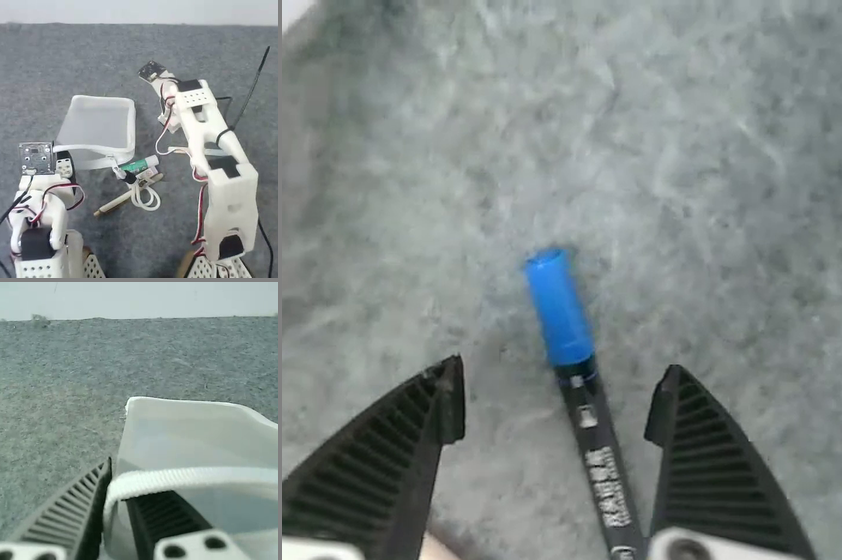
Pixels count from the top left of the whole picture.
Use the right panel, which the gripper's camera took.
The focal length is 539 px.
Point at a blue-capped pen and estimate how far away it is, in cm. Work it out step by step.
Location: (558, 301)
Opposite edges: (568, 418), (607, 407)
Span in the image = sqrt((607 - 568)^2 + (418 - 407)^2) = 41 px
Physical span: about 1.0 cm
Depth = focal length * physical span / span in the image = 539 * 1.0 / 41 = 13.1 cm
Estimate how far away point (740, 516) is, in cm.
8.3
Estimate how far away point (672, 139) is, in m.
0.124
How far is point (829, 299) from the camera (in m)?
0.139
